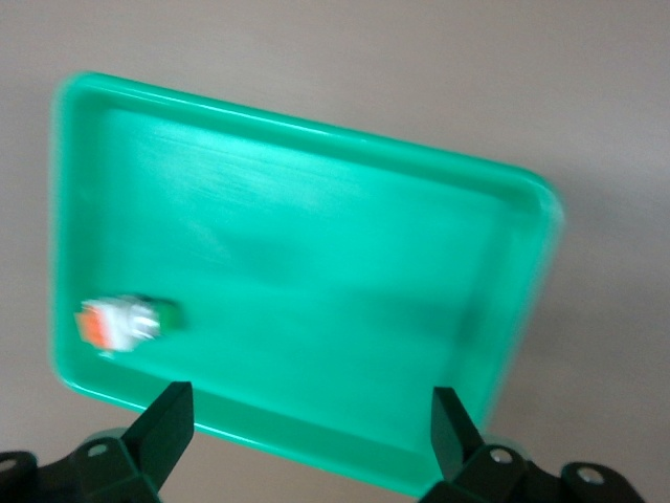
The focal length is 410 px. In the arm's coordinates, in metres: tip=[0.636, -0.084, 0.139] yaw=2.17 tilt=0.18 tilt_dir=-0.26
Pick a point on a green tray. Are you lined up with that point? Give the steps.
Green tray: pixel (315, 189)
Where the gripper would land: (350, 300)
Error right in the picture ≈ -0.023 m
Error up in the picture ≈ 0.083 m
Picture right, in the arm's axes = (cos(yaw), sin(yaw)) = (cos(2.17), sin(2.17)) = (-0.564, 0.826)
Picture up, in the arm's axes = (-sin(yaw), cos(yaw)) = (-0.826, -0.564)
Move = error right × picture right + error up × picture up = -0.023 × (-0.564, 0.826) + 0.083 × (-0.826, -0.564) = (-0.056, -0.066) m
New position = tip + move = (0.636, -0.084) + (-0.056, -0.066) = (0.580, -0.150) m
Length of the move = √((-0.056)² + (-0.066)²) = 0.087 m
Lined up (within 0.02 m)? 0.087 ≥ 0.02, so no
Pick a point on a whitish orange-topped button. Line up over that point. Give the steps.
Whitish orange-topped button: pixel (124, 324)
Where the gripper would land: (350, 300)
Error right in the picture ≈ -0.169 m
Error up in the picture ≈ -0.014 m
Picture right, in the arm's axes = (cos(yaw), sin(yaw)) = (cos(2.17), sin(2.17)) = (-0.564, 0.826)
Picture up, in the arm's axes = (-sin(yaw), cos(yaw)) = (-0.826, -0.564)
Move = error right × picture right + error up × picture up = -0.169 × (-0.564, 0.826) + (-0.014) × (-0.826, -0.564) = (0.107, -0.132) m
New position = tip + move = (0.636, -0.084) + (0.107, -0.132) = (0.743, -0.216) m
Length of the move = √(0.107² + (-0.132)²) = 0.170 m
Lined up before moving (within 0.02 m)? 0.170 ≥ 0.02, so no
